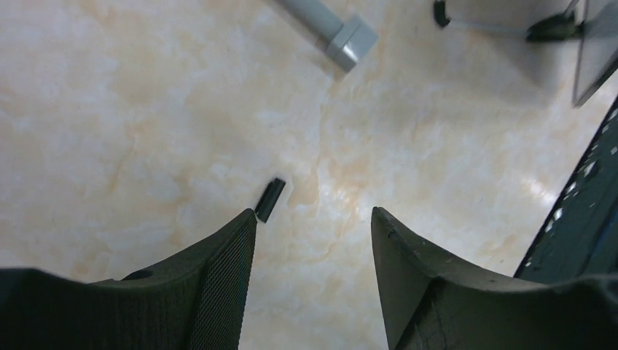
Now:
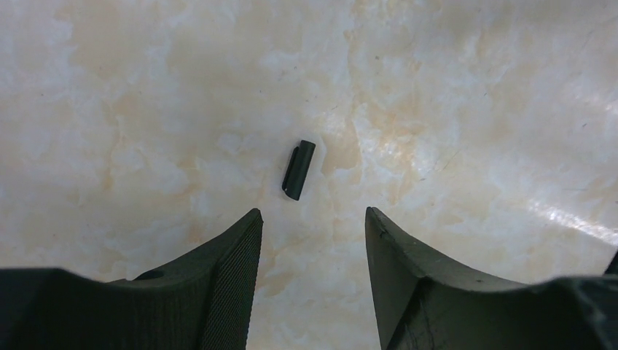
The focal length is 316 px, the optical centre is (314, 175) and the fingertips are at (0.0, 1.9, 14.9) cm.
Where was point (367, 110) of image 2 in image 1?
[328, 163]
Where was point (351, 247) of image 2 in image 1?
[301, 268]
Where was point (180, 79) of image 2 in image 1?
[192, 115]
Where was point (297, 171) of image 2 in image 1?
[268, 200]
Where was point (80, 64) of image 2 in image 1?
[116, 90]
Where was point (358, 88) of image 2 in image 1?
[324, 147]
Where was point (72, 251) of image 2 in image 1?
[65, 236]
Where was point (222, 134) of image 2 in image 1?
[215, 162]
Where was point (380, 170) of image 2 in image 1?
[331, 209]
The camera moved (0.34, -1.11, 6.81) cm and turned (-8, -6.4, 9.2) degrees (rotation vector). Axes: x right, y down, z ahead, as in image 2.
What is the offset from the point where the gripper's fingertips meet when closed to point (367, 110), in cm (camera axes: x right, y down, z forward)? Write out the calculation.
Same point in image 1: (328, 163)
Lens distortion: small
Without the rotation = (328, 163) rotated by (8, 6.4, -9.2) degrees = (358, 113)
Shift in x = 358 − 367 = -9 px, too small to triangulate
Depth ≈ 22.5 cm
Right of the camera = (x − centre x) × depth ÷ focal length = (367 − 314) × 22.5 ÷ 316 = 3.8 cm
Down from the camera = (y − centre y) × depth ÷ focal length = (110 − 175) × 22.5 ÷ 316 = -4.6 cm
Offset = (right, down, depth) − fingertips = (3.8, -4.6, 22.5) − (0.0, 1.9, 14.9) = (3.8, -6.5, 7.6) cm
Is that point where the fingertips would close? no
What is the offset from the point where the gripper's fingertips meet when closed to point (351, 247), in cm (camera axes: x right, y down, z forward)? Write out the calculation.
Same point in image 1: (301, 268)
Lens distortion: small
Without the rotation = (301, 268) rotated by (8, 6.4, -9.2) degrees = (347, 220)
Shift in y = 220 − 247 = -27 px
Pixels from centre = 220 − 175 = 45 px
Depth = (focal length × move down − pixels from centre × move ahead) ÷ shift = (316 × (-1.11) − 45 × 6.81) ÷ (-27) = (-350.76 − 306.45) ÷ (-27) = -657.21 ÷ (-27) = 24.3 cm
Right of the camera = (x − centre x) × depth ÷ focal length = (351 − 314) × 24.3 ÷ 316 = 2.8 cm
Down from the camera = (y − centre y) × depth ÷ focal length = (247 − 175) × 24.3 ÷ 316 = 5.5 cm
Offset = (right, down, depth) − fingertips = (2.8, 5.5, 24.3) − (0.0, 1.9, 14.9) = (2.8, 3.6, 9.4) cm
Is that point where the fingertips would close? no
